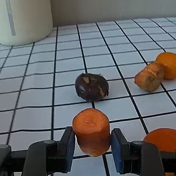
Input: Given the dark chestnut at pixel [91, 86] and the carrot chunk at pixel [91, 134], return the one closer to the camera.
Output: carrot chunk
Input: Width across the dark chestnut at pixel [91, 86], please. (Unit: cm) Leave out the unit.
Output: 3.9
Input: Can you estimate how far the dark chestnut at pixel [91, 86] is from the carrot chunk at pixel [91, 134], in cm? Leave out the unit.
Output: 10.4
